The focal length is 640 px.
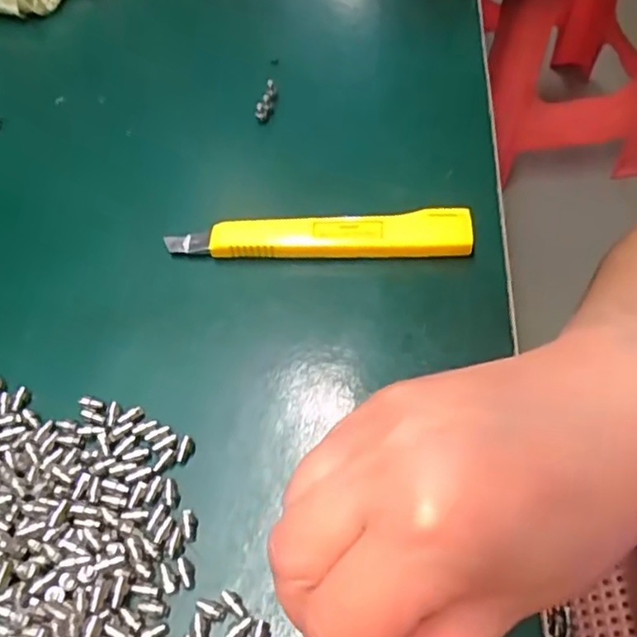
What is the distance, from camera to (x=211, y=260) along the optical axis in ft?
0.940

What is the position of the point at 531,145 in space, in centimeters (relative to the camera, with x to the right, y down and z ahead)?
(39.4, -31.9, 117.6)

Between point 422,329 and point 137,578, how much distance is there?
5.52 inches

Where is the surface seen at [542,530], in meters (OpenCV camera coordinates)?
(0.054, 0.051, 0.153)

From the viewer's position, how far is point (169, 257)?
291 mm

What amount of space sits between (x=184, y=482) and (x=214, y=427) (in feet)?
0.076

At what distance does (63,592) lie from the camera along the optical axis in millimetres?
211

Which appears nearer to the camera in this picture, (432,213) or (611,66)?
(432,213)

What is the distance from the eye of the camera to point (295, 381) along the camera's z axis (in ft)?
0.828

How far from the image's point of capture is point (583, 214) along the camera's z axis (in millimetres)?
1271

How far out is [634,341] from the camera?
192 mm

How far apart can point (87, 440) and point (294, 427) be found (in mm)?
79

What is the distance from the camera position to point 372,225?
27.7 cm

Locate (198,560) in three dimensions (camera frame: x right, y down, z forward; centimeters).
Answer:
(-4.2, 8.4, 22.1)

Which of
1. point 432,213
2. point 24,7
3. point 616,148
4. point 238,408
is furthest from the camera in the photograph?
point 616,148

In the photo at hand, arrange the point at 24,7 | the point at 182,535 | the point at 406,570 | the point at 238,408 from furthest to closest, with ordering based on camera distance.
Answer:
the point at 24,7, the point at 238,408, the point at 182,535, the point at 406,570

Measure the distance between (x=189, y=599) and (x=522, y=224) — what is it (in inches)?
45.83

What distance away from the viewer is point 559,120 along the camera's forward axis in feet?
3.825

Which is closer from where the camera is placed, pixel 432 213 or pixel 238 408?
pixel 238 408

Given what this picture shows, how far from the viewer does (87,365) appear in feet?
0.873

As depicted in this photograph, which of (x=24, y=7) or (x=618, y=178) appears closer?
(x=24, y=7)

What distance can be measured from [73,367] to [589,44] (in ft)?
4.886

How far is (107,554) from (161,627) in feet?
0.099
